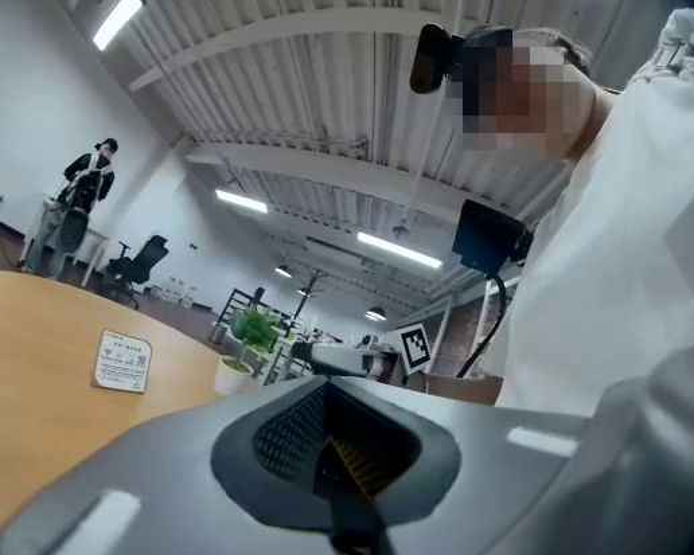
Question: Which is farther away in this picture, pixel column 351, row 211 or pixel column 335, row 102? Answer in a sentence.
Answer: From the camera's viewpoint, the farther of pixel column 351, row 211 and pixel column 335, row 102 is pixel column 351, row 211.

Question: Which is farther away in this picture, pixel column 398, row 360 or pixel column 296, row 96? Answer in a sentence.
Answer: From the camera's viewpoint, the farther of pixel column 398, row 360 and pixel column 296, row 96 is pixel column 296, row 96.

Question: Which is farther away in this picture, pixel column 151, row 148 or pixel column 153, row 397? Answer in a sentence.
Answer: From the camera's viewpoint, the farther of pixel column 151, row 148 and pixel column 153, row 397 is pixel column 151, row 148.

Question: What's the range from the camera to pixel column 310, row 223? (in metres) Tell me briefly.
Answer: The scene depth at pixel column 310, row 223 is 4.38 metres.

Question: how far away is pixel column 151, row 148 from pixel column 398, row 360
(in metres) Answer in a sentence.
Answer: A string stretched from pixel column 398, row 360 to pixel column 151, row 148 would measure 4.52 metres.

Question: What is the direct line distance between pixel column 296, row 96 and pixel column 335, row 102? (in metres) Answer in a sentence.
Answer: Going straight from pixel column 296, row 96 to pixel column 335, row 102 covers 0.46 metres.

